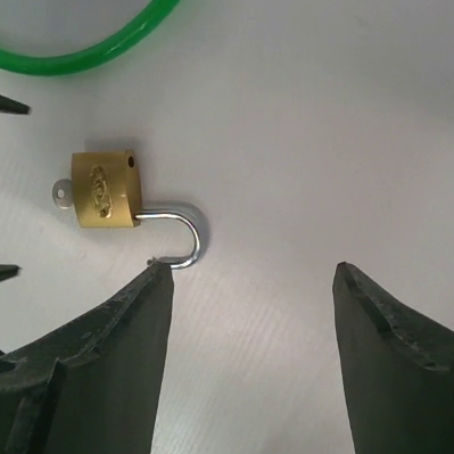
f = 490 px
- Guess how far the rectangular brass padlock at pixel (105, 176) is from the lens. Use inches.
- It's roughly 11.6 in from the lens.
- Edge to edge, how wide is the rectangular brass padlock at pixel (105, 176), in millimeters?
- That'd be about 43 mm.
